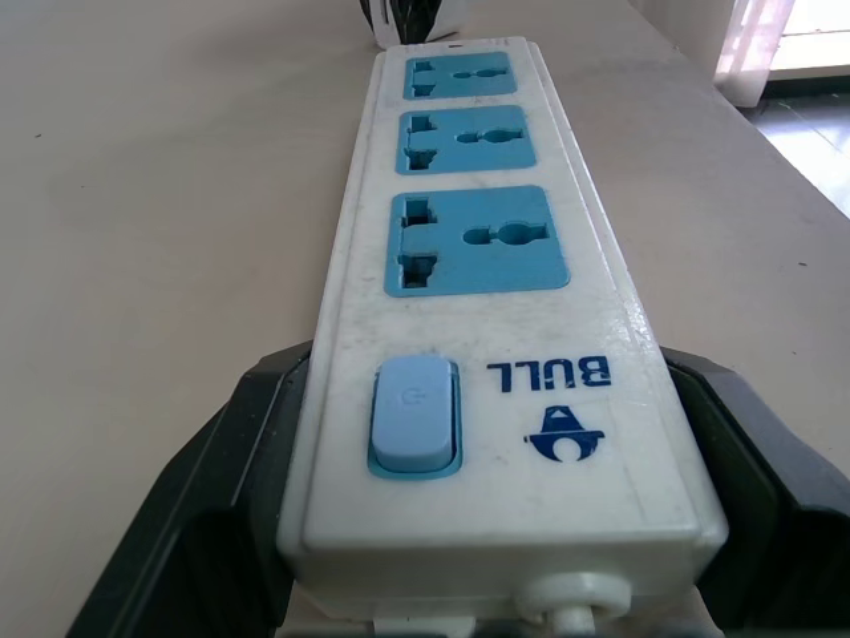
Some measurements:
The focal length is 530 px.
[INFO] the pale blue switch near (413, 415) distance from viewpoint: 7.0 cm
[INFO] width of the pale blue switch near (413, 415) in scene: 1.1 cm
